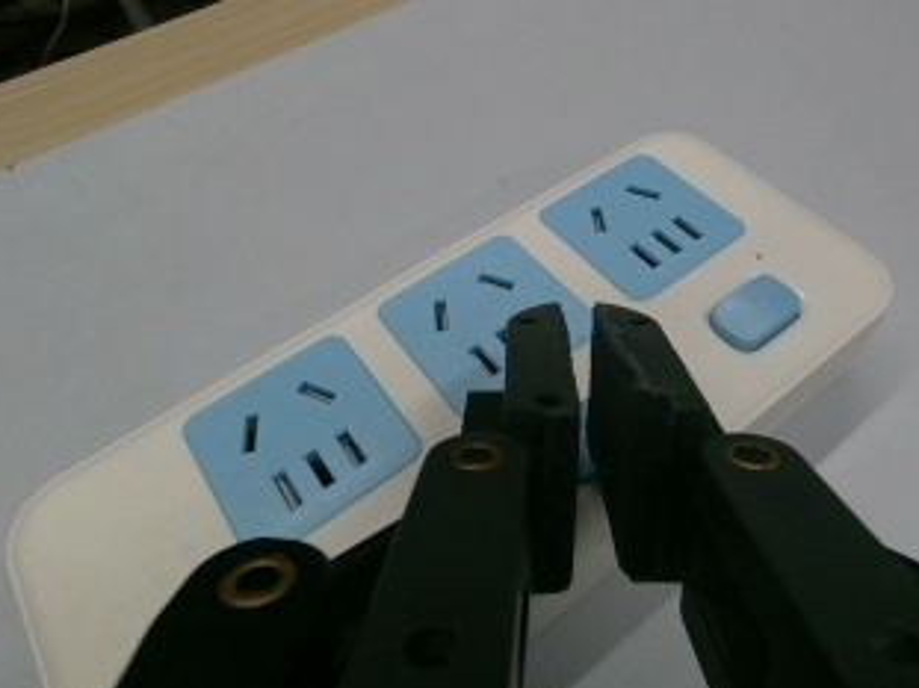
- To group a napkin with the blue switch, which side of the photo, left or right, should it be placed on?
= right
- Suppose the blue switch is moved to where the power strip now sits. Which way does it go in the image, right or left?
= left
